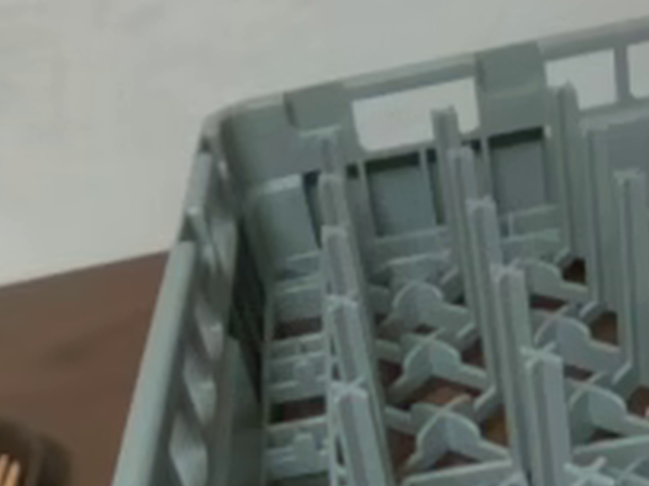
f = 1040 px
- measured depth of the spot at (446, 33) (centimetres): 58
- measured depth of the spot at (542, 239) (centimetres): 50
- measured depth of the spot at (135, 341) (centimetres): 52
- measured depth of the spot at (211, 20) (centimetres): 57
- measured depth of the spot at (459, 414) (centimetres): 38
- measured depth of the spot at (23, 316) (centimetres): 57
